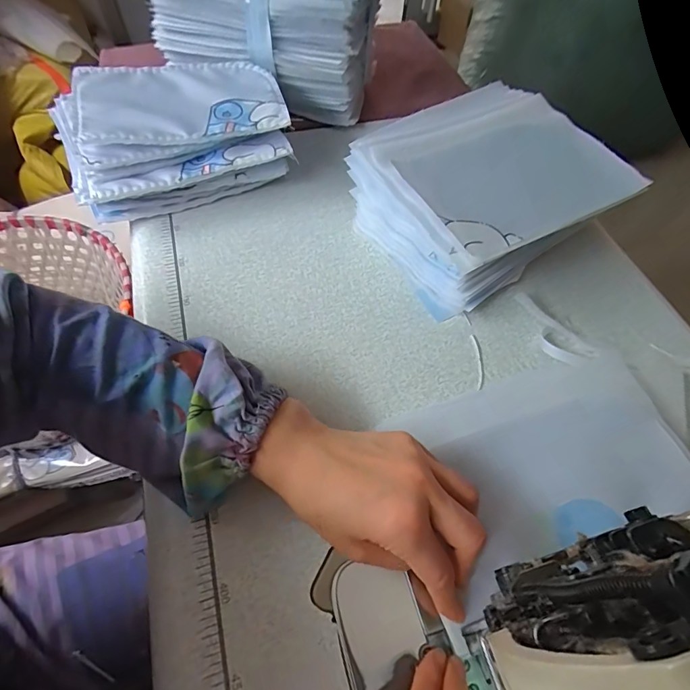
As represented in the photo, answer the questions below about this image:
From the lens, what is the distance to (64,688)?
37.8 centimetres

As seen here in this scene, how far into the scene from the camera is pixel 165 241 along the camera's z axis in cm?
44.0

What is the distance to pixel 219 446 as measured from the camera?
26.0 cm

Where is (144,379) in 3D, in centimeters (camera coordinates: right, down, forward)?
(-13.2, 2.3, 27.7)

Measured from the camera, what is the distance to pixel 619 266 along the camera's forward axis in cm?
43.9

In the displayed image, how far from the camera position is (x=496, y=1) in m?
1.63

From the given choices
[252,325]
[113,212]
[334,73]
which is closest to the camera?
[252,325]

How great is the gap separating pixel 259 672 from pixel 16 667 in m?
0.27

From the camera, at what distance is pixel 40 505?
0.88 meters

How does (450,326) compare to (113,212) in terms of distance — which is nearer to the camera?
(450,326)

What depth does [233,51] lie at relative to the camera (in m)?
0.49

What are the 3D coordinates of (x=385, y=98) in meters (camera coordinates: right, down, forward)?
(0.057, -0.344, 0.591)

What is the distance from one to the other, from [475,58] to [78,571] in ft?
6.77

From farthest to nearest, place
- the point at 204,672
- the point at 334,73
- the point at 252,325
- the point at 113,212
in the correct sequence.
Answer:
the point at 334,73 → the point at 113,212 → the point at 252,325 → the point at 204,672

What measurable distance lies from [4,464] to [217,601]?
0.70 m

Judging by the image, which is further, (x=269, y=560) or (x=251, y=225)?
(x=251, y=225)

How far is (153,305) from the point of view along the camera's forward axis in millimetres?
399

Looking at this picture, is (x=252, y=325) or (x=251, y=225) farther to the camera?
(x=251, y=225)

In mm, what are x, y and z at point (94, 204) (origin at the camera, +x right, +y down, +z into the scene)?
(-250, -140, 422)

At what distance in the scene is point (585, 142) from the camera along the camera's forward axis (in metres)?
0.43

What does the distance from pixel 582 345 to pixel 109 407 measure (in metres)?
0.39

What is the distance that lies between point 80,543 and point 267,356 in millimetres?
317

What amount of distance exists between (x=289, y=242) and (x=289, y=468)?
260 millimetres
